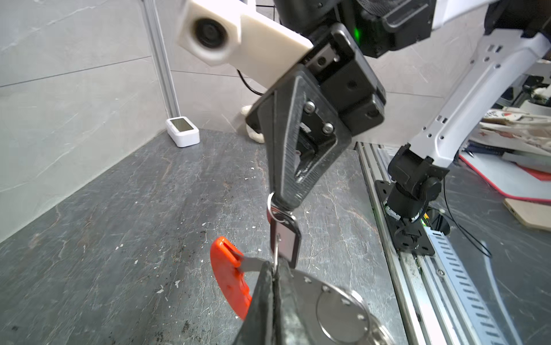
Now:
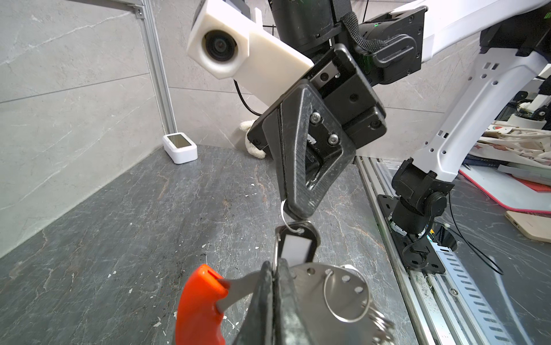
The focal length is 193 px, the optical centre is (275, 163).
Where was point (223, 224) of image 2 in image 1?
[222, 204]
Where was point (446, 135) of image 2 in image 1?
[445, 120]
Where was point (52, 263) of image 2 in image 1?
[66, 235]
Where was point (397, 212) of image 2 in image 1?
[392, 197]
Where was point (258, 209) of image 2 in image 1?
[257, 191]
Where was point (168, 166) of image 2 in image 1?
[172, 150]
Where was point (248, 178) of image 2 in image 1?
[248, 162]
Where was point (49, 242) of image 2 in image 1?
[62, 217]
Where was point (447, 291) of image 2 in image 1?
[434, 271]
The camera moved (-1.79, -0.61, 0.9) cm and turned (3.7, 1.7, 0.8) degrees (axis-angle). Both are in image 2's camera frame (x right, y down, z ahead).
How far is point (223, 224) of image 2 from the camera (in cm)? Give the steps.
Same point in image 1: (222, 204)
Lens distortion: small
Corrected for the turn = (222, 204) rotated by (-3.7, -1.7, -0.8) degrees = (216, 218)
Disparity in x = 216 - 223 = -7 px, too small to triangulate
Depth by eye ≈ 43.1 cm
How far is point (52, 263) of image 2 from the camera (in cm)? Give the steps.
Same point in image 1: (66, 235)
Lens distortion: small, but non-square pixels can throw off triangulation
Depth by eye ≈ 34.1 cm
